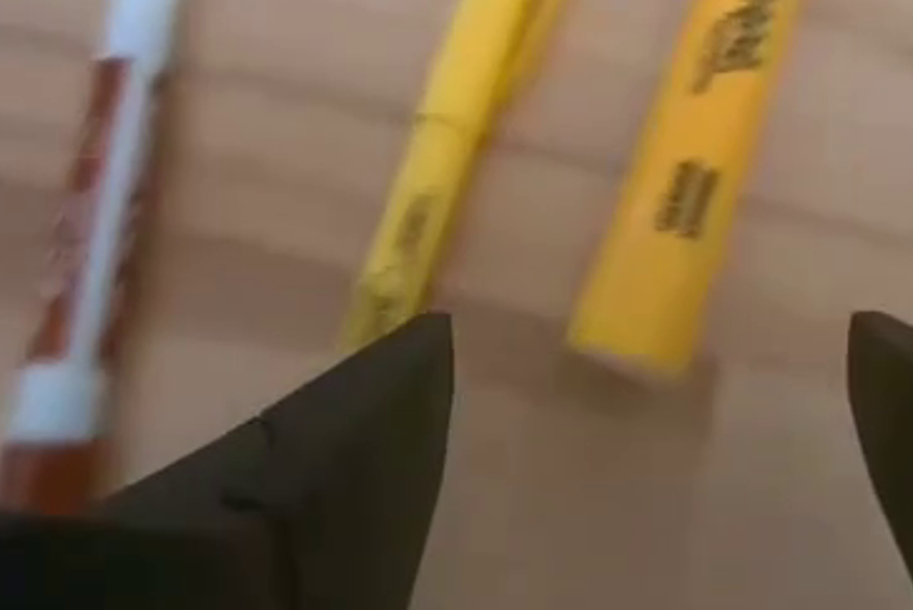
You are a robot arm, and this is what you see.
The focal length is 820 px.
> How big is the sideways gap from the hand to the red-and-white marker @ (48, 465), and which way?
Best guess: 8.9 cm left.
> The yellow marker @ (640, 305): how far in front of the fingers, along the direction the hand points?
Approx. 1.3 cm.
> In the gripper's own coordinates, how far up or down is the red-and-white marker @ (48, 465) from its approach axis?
Around 2.2 cm down, I think.
